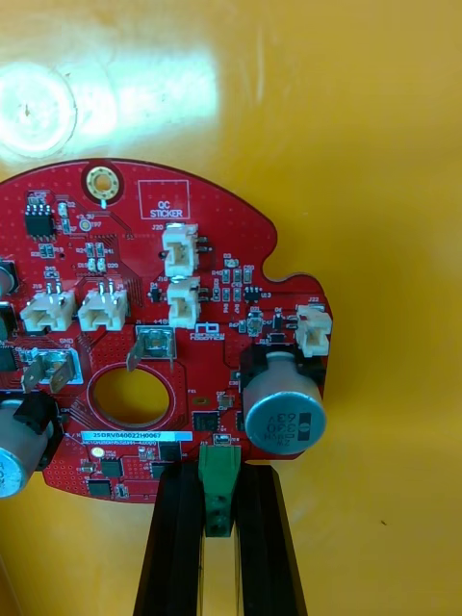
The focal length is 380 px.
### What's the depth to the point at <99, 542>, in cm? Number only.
12.1

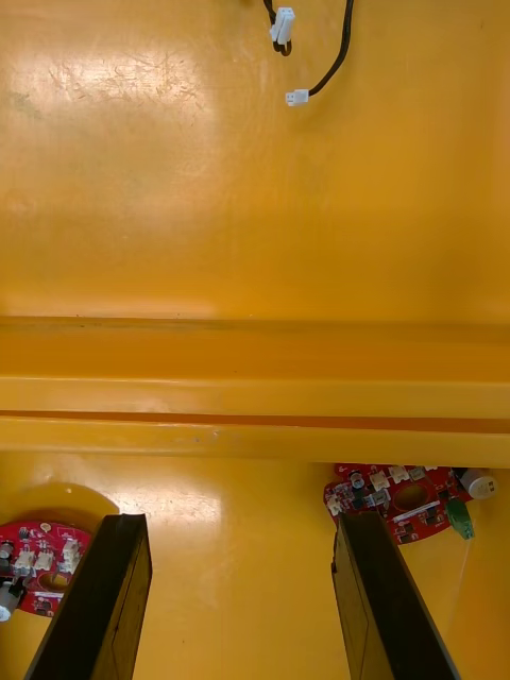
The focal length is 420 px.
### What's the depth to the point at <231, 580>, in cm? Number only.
26.3

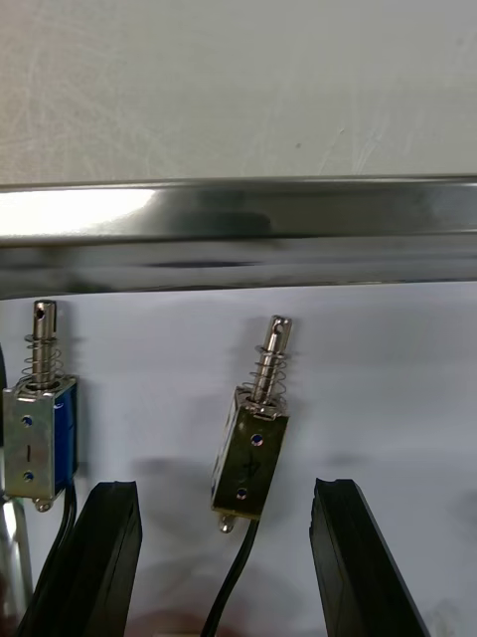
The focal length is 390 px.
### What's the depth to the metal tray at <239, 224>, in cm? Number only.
7.6

